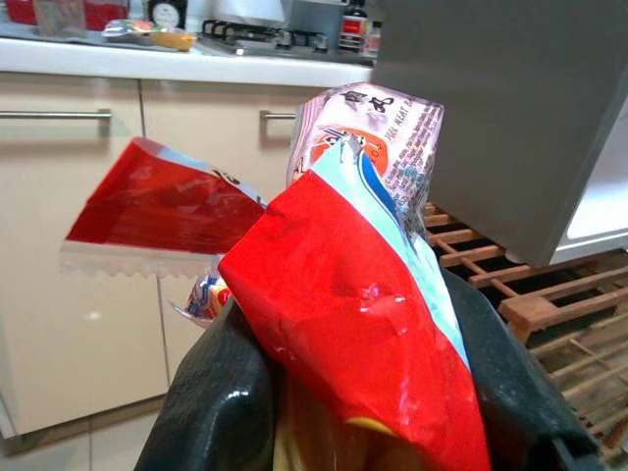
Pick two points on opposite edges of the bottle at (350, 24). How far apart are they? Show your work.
Physical size ≈ 5.7 cm
Endpoints: (342, 23), (365, 27)
Size in pixels = sqrt((365 - 342)^2 + (27 - 23)^2) = 23 px
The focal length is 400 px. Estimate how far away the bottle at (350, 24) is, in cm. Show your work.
Distance = focal length * physical size / size in pixels = 400 * 5.7 / 23 = 99.1 cm
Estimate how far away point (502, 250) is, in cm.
49.6
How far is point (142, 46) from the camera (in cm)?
59.5
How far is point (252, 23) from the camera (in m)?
0.933
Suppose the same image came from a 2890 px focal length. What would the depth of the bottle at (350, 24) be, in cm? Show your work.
Distance = focal length * physical size / size in pixels = 2890 * 5.7 / 23 = 716.2 cm
